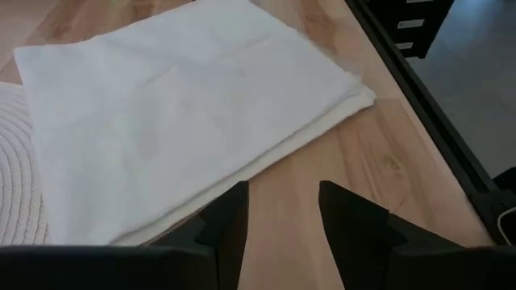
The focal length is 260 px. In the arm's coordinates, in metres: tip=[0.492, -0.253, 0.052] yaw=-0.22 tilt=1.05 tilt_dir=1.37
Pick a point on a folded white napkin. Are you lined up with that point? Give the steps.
Folded white napkin: pixel (177, 105)
Going straight down, the gripper lands at: (281, 234)
Error right in the image ≈ -0.080 m
Error up in the image ≈ 0.108 m
Image right, in the arm's axes = (cos(yaw), sin(yaw)) = (cos(-0.22), sin(-0.22)) = (0.976, -0.218)
Image up, in the arm's axes = (-sin(yaw), cos(yaw)) = (0.218, 0.976)
Move = error right × image right + error up × image up = -0.080 × (0.976, -0.218) + 0.108 × (0.218, 0.976) = (-0.055, 0.123) m
Target = tip + move = (0.492, -0.253) + (-0.055, 0.123) = (0.437, -0.130) m
Length of the move = √((-0.055)² + 0.123²) = 0.135 m
Lined up (within 0.02 m)? 0.135 ≥ 0.02, so no
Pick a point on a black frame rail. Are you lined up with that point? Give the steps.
Black frame rail: pixel (419, 97)
Going straight down, the gripper lands at: (281, 234)
Error right in the image ≈ 0.115 m
Error up in the image ≈ 0.108 m
Image right, in the arm's axes = (cos(yaw), sin(yaw)) = (cos(-0.22), sin(-0.22)) = (0.976, -0.218)
Image up, in the arm's axes = (-sin(yaw), cos(yaw)) = (0.218, 0.976)
Move = error right × image right + error up × image up = 0.115 × (0.976, -0.218) + 0.108 × (0.218, 0.976) = (0.136, 0.080) m
Target = tip + move = (0.492, -0.253) + (0.136, 0.080) = (0.628, -0.173) m
Length of the move = √(0.136² + 0.080²) = 0.158 m
Lined up (within 0.02 m)? 0.158 ≥ 0.02, so no
